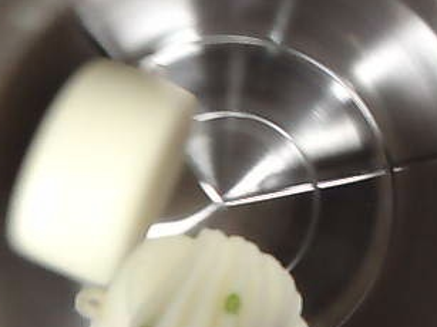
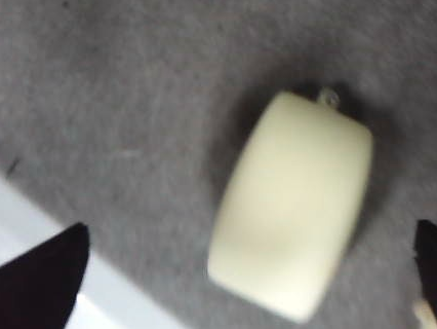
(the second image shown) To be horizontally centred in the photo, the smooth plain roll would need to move left.
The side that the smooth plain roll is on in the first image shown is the left.
